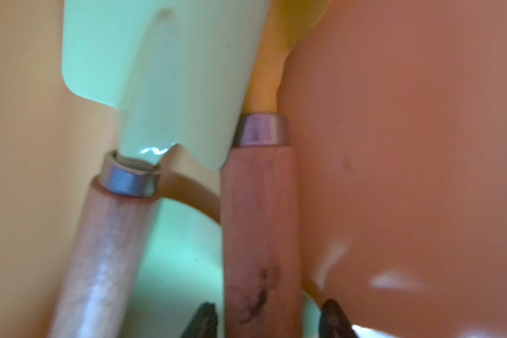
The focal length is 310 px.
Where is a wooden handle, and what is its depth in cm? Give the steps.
Location: (258, 175)
Edge pixels: (224, 287), (300, 285)
Apparent size = √((300 − 224)² + (287 − 285)²) = 76 px
True size ≈ 2.0 cm
Depth = focal length × true size ÷ apparent size = 310 × 2.0 ÷ 76 = 8.2 cm
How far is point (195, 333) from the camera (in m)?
0.079
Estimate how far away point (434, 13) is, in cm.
7.2
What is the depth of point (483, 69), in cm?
7.0
